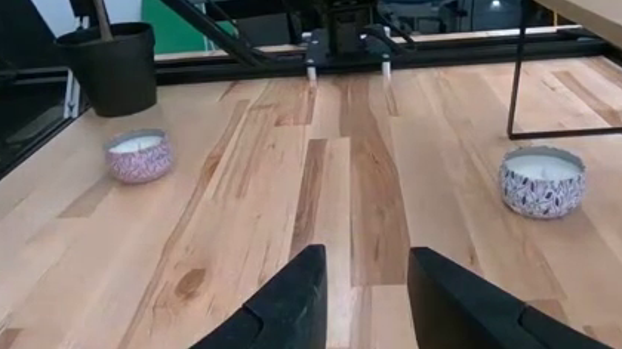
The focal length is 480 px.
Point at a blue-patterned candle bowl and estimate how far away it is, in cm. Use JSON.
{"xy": [138, 157], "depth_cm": 44.8}
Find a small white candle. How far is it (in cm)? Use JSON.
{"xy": [536, 166], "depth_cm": 37.2}
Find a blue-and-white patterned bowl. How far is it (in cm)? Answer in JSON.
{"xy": [544, 195], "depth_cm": 34.6}
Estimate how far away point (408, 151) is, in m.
0.476
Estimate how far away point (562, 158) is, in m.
0.372
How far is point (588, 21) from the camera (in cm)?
30.9
